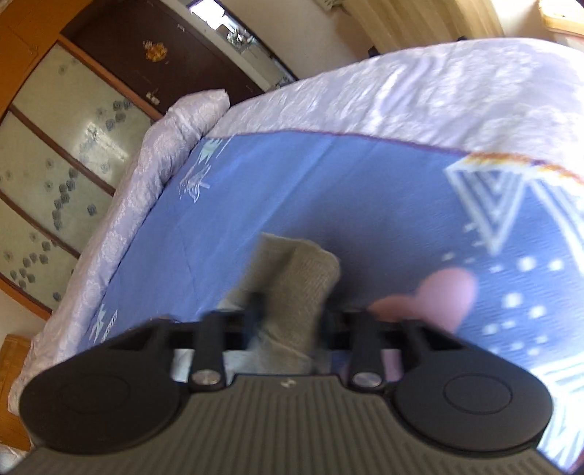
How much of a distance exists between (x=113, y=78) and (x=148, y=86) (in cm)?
35.5

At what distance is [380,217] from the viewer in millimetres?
156

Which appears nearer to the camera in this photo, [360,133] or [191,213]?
[360,133]

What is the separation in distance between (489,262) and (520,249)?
0.016 metres

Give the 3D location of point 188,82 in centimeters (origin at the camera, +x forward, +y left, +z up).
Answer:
(209.0, 88.9, 138.1)

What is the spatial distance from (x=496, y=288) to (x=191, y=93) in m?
2.592

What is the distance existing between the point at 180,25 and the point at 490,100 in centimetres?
280.3

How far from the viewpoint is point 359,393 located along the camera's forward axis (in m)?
0.051

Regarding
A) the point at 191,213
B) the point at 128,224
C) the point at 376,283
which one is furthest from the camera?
the point at 128,224

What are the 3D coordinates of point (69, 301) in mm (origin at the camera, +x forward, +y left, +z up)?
(1019, 1096, -335)

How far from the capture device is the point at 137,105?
1.734 m

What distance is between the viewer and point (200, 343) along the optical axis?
0.233 feet

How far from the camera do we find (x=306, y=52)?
4.792 ft

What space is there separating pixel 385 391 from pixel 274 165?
0.277 m

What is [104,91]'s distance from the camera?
156.5 cm

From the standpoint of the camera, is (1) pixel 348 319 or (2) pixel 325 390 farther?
(1) pixel 348 319

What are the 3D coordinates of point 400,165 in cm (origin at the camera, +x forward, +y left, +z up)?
(16.6, -7.5, 4.6)

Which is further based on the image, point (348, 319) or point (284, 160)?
point (284, 160)

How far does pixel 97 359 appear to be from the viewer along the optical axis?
0.054 metres

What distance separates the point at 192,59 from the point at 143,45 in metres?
0.511

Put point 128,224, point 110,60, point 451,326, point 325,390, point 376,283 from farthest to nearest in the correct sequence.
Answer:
point 110,60 > point 128,224 > point 376,283 > point 451,326 > point 325,390

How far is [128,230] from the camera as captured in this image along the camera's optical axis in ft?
2.453

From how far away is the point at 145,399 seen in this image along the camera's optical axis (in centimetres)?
4.5
